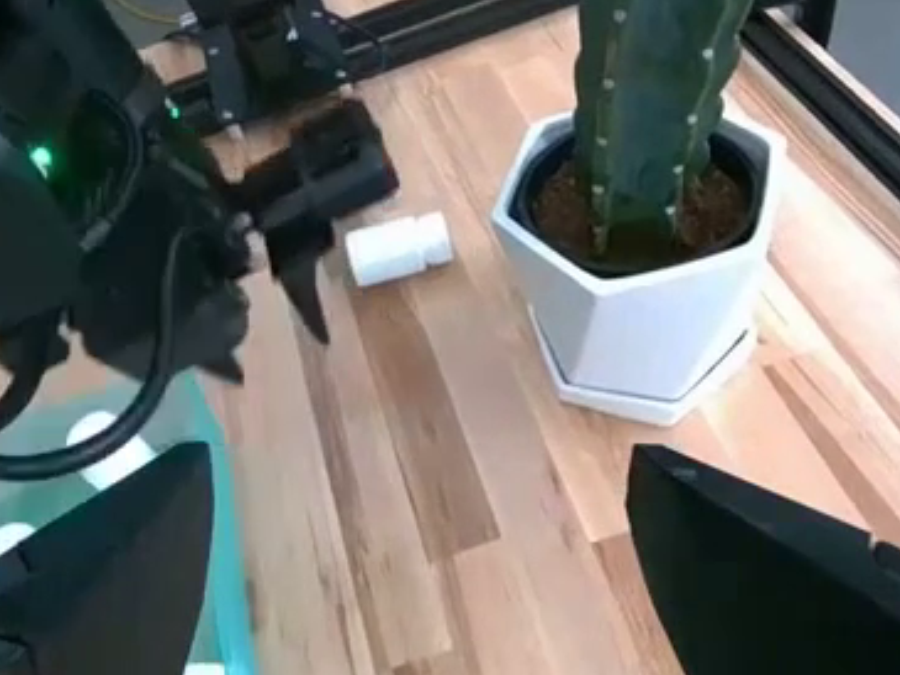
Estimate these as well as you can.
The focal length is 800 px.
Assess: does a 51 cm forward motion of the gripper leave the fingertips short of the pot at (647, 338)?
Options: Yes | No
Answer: No
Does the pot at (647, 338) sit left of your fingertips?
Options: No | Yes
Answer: No
